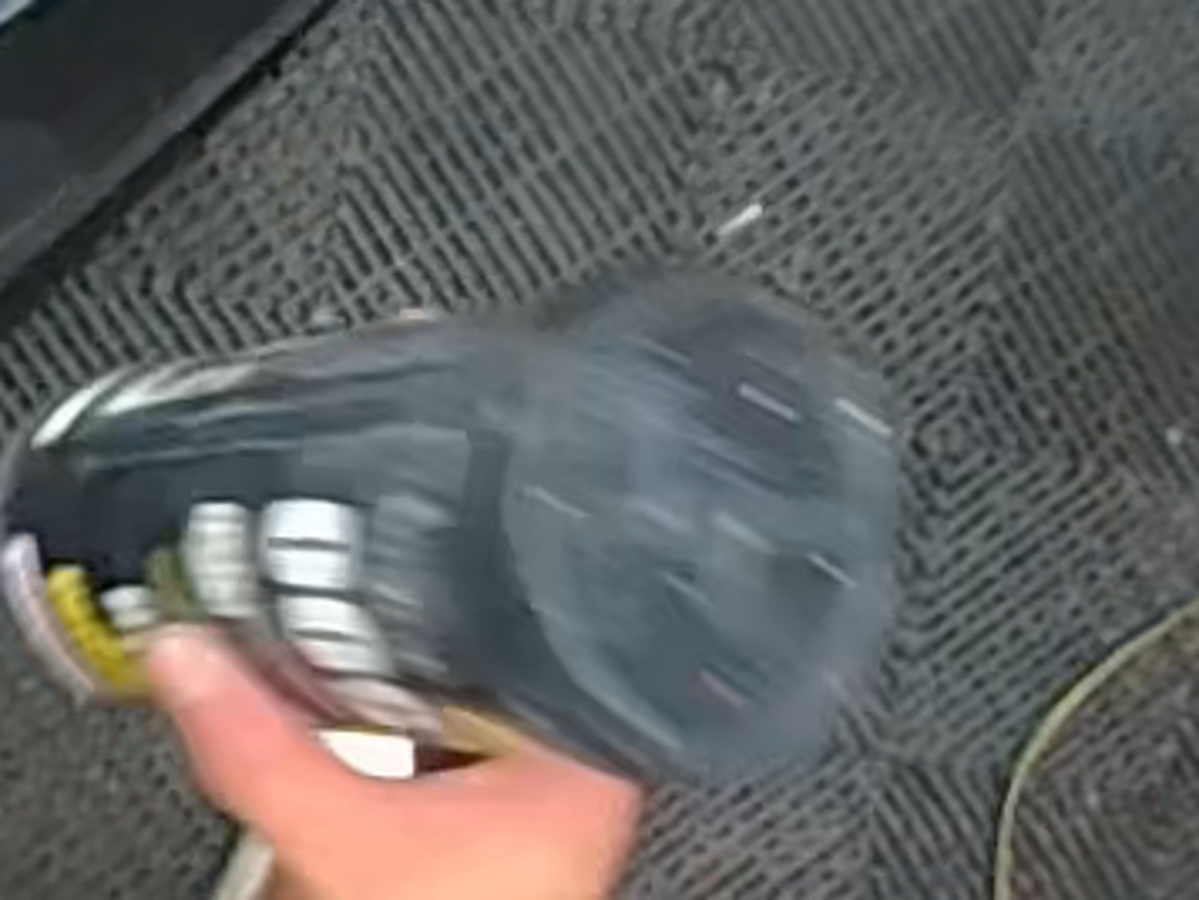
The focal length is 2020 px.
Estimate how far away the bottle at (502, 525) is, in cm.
39.9
